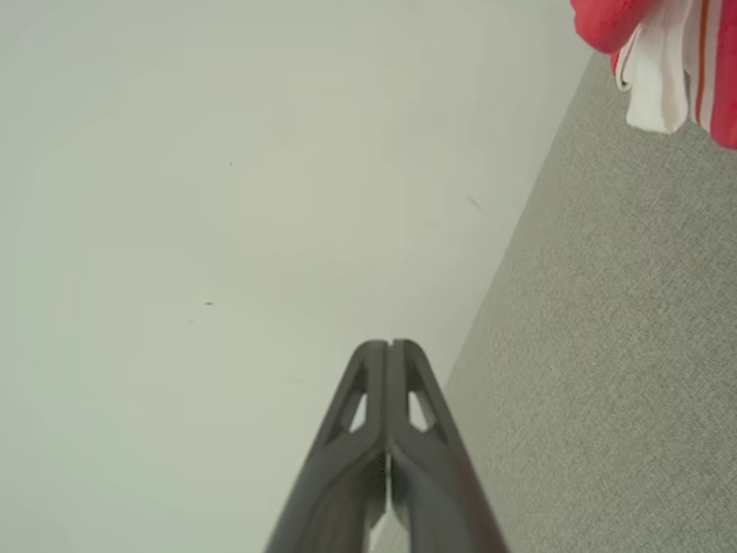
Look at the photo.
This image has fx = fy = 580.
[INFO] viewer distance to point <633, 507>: 0.22 m
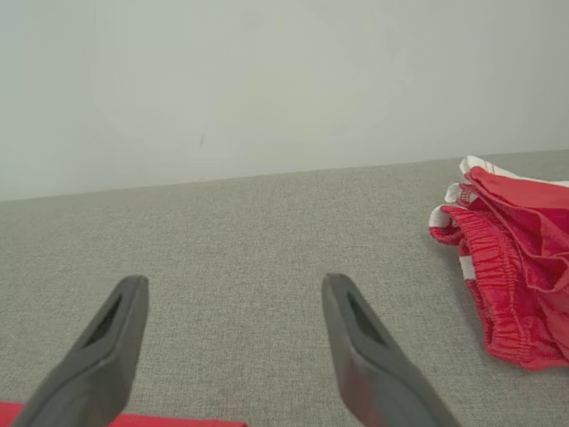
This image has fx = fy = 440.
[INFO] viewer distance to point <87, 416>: 0.07 m
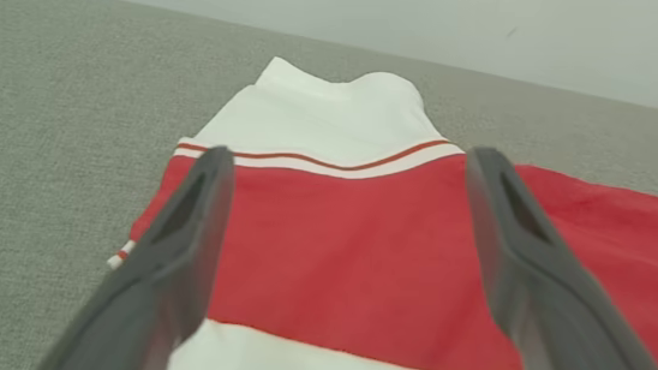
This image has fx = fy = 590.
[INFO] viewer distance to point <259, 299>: 0.24 m
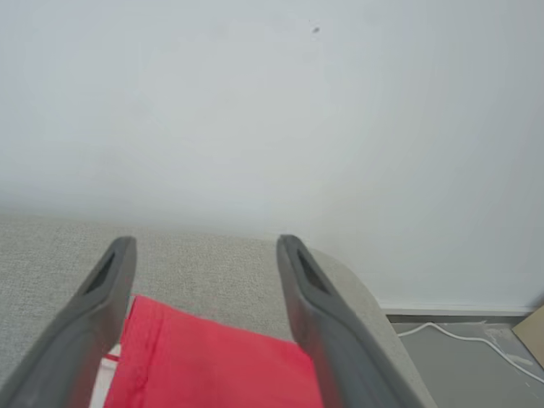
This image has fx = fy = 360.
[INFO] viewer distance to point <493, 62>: 0.44 m
